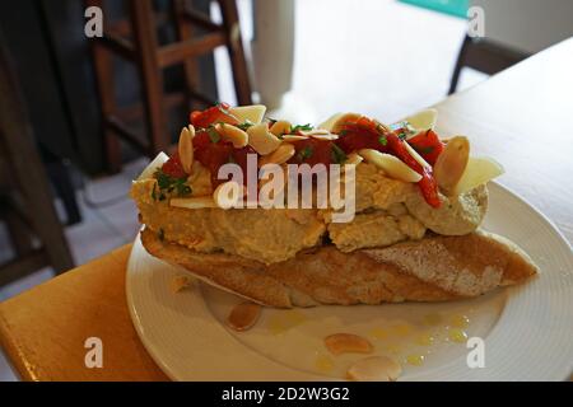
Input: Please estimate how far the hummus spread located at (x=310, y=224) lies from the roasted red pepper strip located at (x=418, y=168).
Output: roughly 53 millimetres
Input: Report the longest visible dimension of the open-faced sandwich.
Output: Probably 182 millimetres.
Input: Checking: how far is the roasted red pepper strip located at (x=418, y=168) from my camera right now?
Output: The depth is 415 millimetres.
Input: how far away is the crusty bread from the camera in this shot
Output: The depth is 426 millimetres.
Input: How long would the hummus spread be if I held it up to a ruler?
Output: Maybe 150 millimetres.
